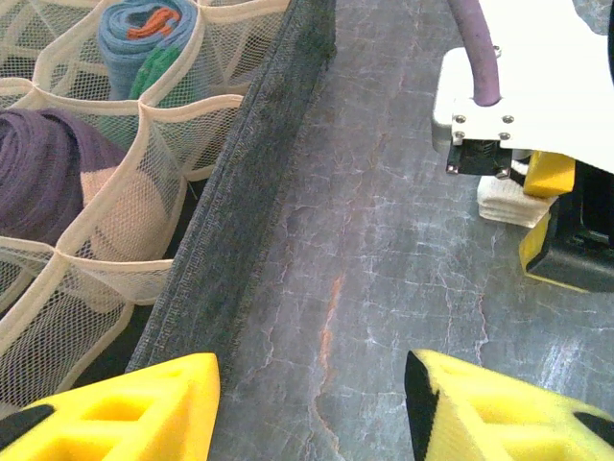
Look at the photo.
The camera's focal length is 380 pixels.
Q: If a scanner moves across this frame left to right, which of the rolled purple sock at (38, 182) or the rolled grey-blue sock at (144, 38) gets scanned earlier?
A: the rolled purple sock
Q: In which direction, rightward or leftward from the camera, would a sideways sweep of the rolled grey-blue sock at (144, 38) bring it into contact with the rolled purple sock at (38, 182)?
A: leftward
